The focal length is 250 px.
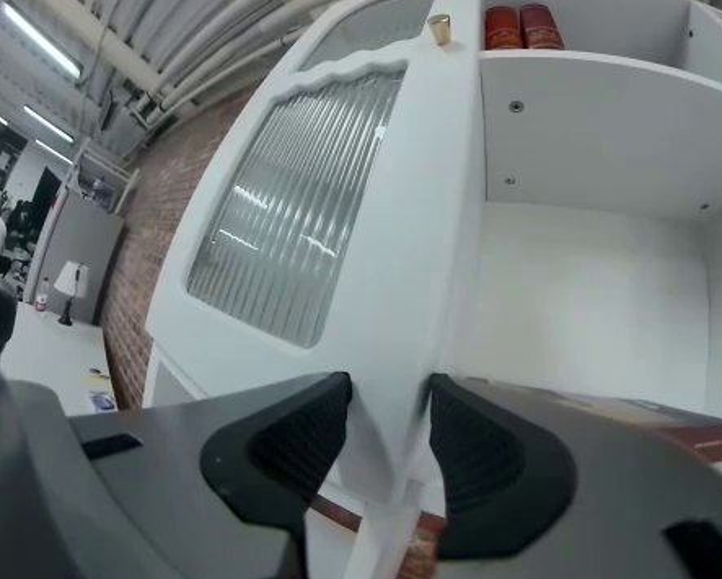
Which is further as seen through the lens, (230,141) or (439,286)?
(230,141)

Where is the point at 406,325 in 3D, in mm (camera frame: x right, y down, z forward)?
(21, 17, 112)

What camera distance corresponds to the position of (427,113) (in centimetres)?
12.2

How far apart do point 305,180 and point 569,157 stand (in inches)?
11.48

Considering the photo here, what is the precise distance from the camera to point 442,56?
13.5 cm

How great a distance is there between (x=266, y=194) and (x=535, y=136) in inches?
11.25

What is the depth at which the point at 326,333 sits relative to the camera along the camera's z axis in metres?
0.127

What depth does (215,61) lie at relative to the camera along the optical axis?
1.029 m

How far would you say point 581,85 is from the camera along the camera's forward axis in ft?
0.390

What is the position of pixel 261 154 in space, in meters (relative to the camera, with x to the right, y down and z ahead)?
(-0.106, -0.137, 0.226)

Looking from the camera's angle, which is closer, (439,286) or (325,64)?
(439,286)

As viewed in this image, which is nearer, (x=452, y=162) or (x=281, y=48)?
(x=452, y=162)

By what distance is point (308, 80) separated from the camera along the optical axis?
0.216 metres

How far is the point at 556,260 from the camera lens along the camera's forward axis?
0.932 feet

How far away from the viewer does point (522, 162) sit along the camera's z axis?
0.240 meters

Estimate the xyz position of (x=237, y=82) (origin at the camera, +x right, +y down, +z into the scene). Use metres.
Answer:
(-0.881, -1.344, 1.244)

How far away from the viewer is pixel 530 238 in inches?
12.04

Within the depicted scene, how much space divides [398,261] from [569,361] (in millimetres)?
307

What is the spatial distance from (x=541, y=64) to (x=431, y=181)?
17.2 centimetres

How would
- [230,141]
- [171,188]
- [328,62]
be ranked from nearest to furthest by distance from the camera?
1. [328,62]
2. [230,141]
3. [171,188]

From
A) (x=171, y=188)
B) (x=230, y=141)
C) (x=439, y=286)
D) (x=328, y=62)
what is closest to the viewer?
(x=439, y=286)

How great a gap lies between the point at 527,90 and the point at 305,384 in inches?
11.06

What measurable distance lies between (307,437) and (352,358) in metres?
0.048
